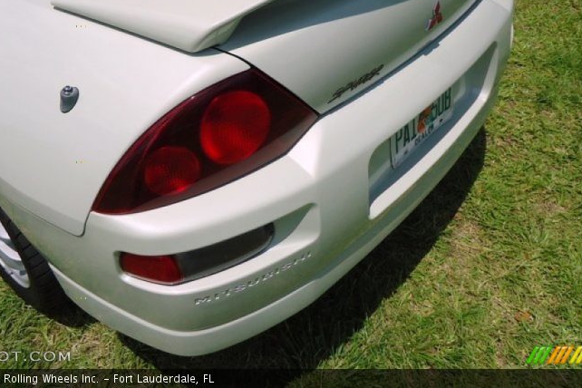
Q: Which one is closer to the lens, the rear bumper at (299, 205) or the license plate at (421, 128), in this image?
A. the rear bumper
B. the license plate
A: A. the rear bumper
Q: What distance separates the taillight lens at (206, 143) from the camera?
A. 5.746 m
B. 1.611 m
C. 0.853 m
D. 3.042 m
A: B. 1.611 m
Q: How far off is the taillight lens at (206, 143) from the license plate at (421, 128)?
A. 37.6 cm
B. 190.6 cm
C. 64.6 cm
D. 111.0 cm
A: C. 64.6 cm
